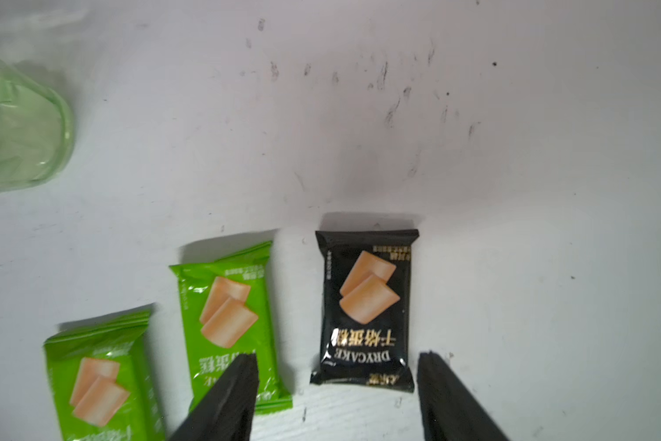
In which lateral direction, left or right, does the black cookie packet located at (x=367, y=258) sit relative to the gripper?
The answer is right.
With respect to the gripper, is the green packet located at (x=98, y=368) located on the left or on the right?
Hmm, left.
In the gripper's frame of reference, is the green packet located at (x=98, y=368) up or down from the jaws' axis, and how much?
The TCP, moving up or down in the gripper's own frame to center on the green packet located at (x=98, y=368), needs to go 1.8 inches down.
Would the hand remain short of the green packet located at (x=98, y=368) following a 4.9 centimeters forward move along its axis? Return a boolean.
False
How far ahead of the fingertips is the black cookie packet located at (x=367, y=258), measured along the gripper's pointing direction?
The black cookie packet located at (x=367, y=258) is 2.2 inches ahead.
